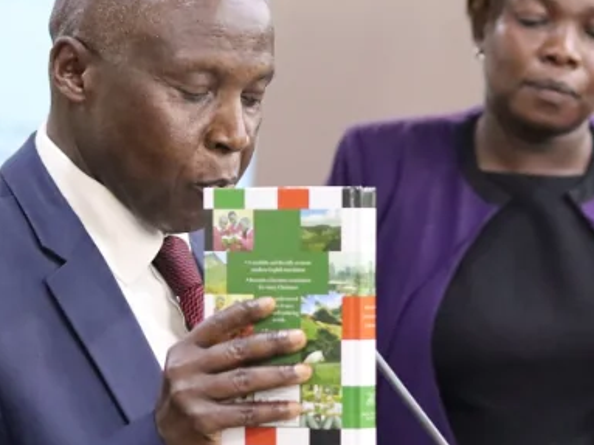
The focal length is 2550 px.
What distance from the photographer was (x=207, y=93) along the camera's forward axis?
2.27 m

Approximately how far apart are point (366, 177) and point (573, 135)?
1.13 feet

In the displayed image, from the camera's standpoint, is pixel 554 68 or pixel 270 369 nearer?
pixel 270 369

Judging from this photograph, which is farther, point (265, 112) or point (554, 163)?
point (265, 112)

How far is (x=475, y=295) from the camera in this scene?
155 inches

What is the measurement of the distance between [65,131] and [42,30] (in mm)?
3427

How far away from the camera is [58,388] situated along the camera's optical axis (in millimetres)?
2206

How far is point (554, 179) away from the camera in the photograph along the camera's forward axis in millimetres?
4099

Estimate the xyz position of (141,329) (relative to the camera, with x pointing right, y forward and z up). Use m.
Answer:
(-0.14, 2.37, -0.10)

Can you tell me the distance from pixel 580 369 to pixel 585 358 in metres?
0.02

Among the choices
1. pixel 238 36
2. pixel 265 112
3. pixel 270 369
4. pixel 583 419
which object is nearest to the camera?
pixel 270 369

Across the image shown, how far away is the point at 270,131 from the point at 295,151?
12 cm

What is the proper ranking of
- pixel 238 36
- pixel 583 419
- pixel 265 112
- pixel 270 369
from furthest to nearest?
pixel 265 112
pixel 583 419
pixel 238 36
pixel 270 369

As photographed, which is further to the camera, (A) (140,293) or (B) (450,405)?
(B) (450,405)

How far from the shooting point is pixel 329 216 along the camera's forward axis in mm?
2014

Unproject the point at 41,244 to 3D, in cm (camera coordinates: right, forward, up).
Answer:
(-24, 235, -2)

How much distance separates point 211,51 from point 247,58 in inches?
1.4

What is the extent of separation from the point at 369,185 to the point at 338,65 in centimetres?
359

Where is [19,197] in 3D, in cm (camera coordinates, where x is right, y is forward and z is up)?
(-26, 240, 2)

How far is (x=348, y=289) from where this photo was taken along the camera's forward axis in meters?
1.98

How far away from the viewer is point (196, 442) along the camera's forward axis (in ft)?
6.57

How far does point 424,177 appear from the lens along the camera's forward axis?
4143 mm

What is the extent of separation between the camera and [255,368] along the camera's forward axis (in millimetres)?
1926
